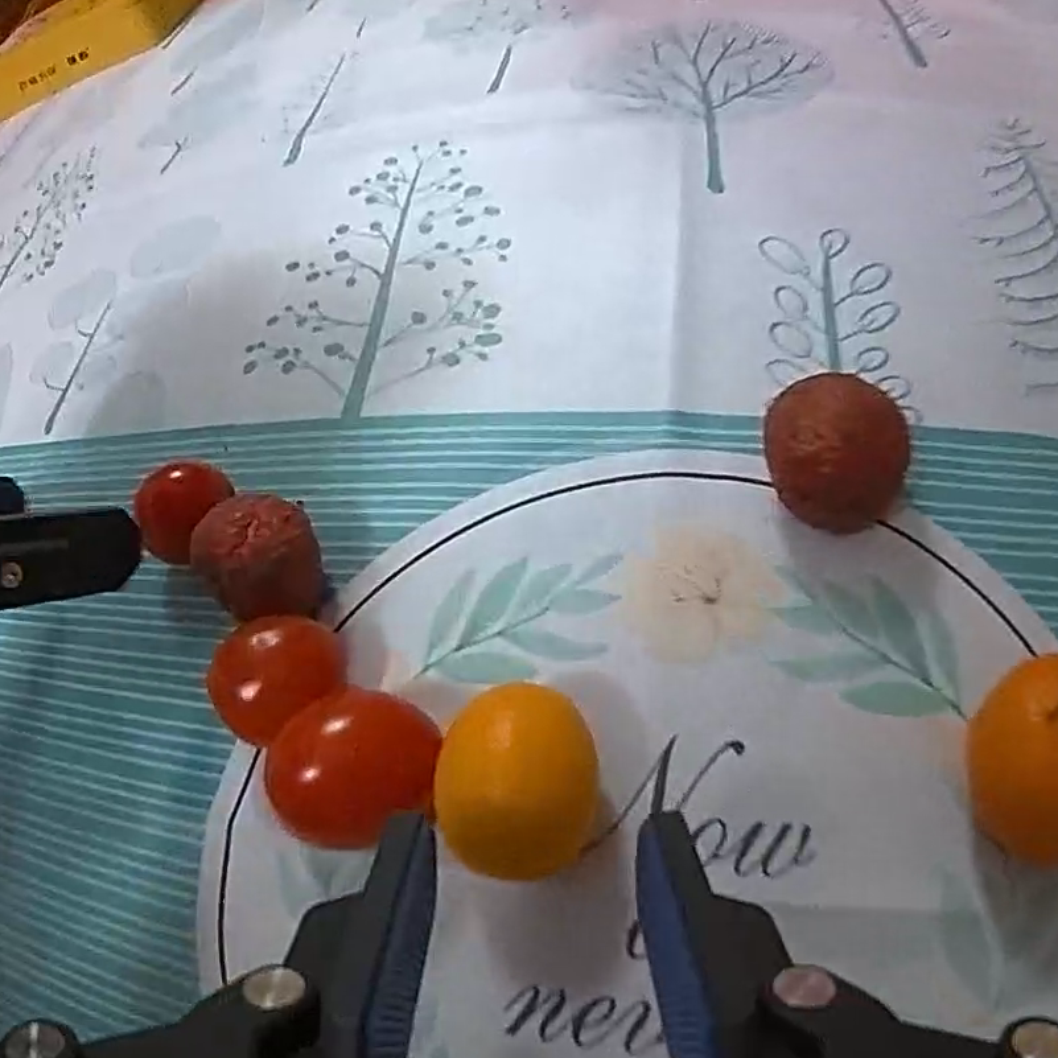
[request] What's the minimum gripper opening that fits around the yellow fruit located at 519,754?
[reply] Around 1.1 in
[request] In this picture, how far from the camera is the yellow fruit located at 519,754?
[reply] Around 5.3 in
